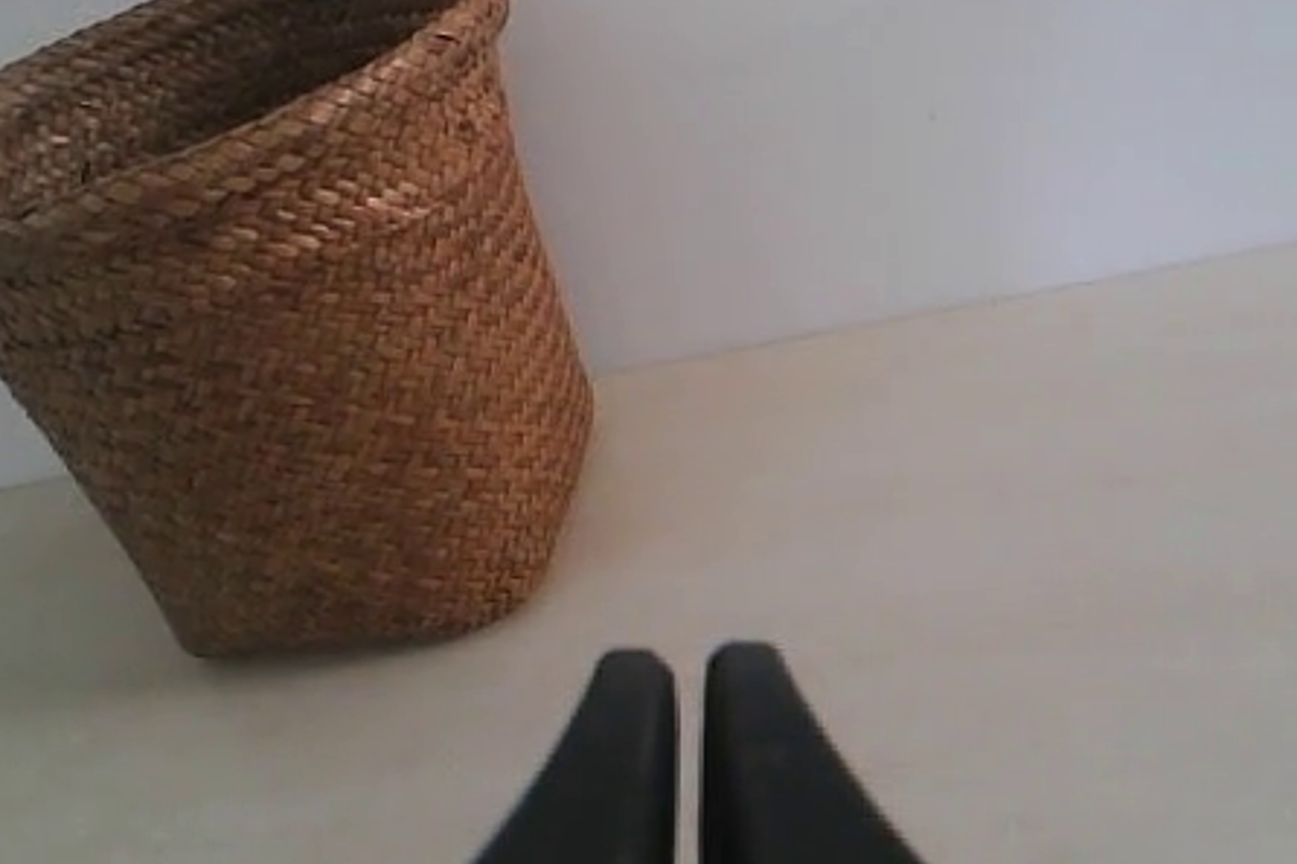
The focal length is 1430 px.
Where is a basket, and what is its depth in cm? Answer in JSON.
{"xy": [228, 228], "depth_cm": 47.1}
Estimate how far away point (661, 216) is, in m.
0.726
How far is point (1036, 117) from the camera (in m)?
0.678
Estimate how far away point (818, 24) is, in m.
0.664
